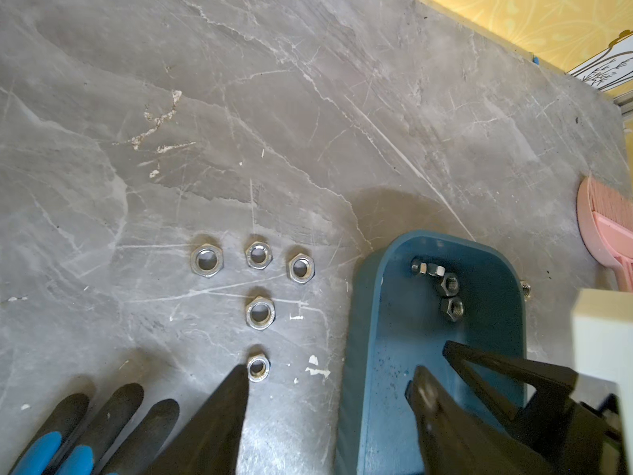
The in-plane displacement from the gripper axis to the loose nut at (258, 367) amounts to 2.2 inches to the left and 4.3 inches down.
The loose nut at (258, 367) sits 5.9 inches from the gripper's fingertips.
